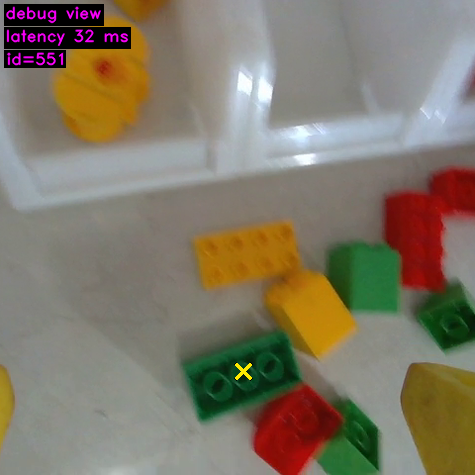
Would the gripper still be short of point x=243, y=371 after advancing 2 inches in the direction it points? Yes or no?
Yes
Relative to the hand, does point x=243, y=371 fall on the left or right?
Right
